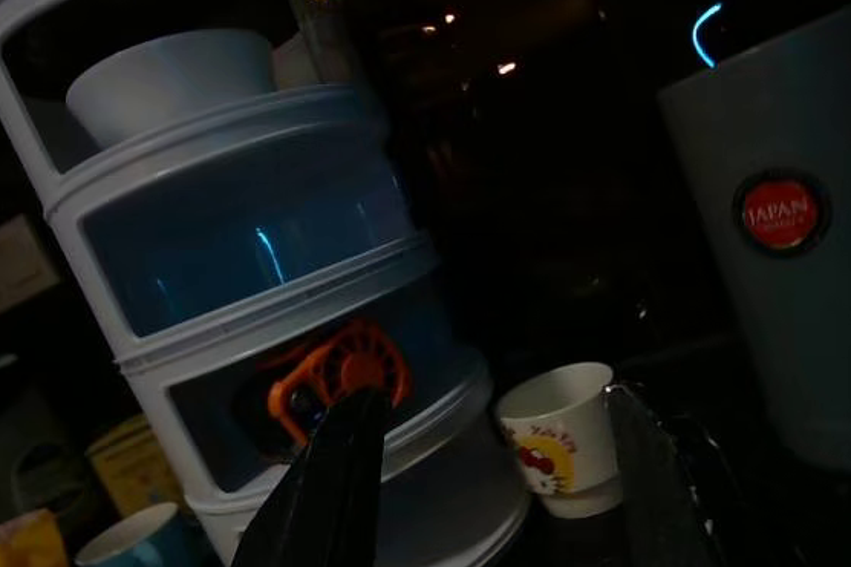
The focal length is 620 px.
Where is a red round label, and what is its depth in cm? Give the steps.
Position in the image: (782, 215)
Opposite edges: (782, 180), (782, 249)
Size in the image = 249 - 180 = 69 px
Physical size ≈ 3.9 cm
Depth = focal length · physical size / size in the image = 620 · 3.9 / 69 = 35.0 cm
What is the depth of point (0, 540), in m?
0.37
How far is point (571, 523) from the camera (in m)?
0.44
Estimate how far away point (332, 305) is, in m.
0.37
